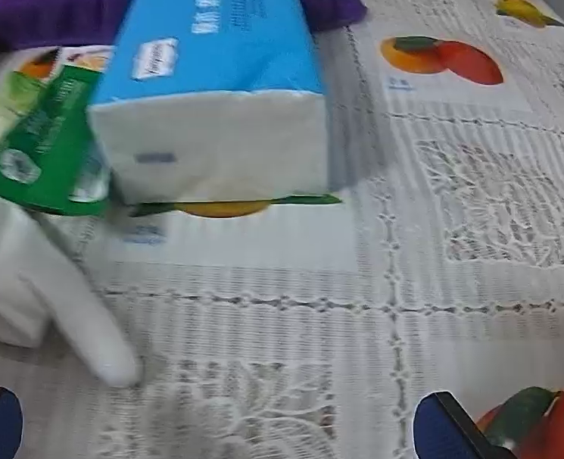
how far away is point (222, 326) from the camera in this shot
Answer in cm. Leave out the unit.

16.0

point (423, 229) further from lens than point (549, 123)
Reply YES or NO.

NO

Which is further off, point (303, 238) or point (158, 410)?

point (303, 238)

how far is it point (423, 229) to point (158, 410)
Answer in cm. Leave out the unit.

12.6

Work out how far point (394, 267) is from the camera's viewpoint. Answer in cm. Leave out the unit.

17.7

how far away is point (98, 394) from the camera in this shot
Answer in cm. Leave out the unit.

14.2

